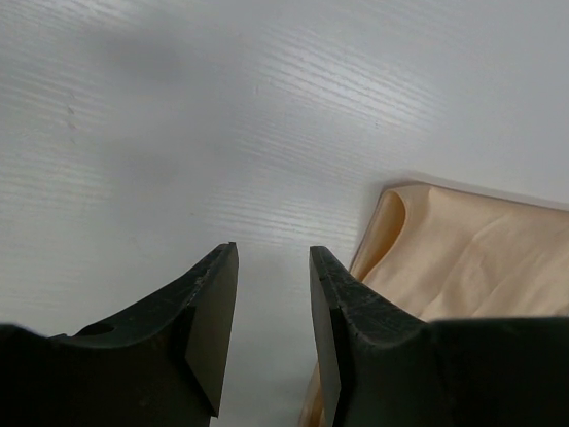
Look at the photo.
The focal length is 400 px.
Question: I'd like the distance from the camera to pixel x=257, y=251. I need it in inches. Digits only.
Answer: 10.7

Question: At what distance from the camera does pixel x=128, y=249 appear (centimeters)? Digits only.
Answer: 24.4

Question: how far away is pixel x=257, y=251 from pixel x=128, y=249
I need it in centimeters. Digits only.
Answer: 8.2

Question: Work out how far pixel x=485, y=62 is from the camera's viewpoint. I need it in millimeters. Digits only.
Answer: 271

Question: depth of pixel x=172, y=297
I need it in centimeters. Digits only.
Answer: 9.4

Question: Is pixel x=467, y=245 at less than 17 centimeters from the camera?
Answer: No

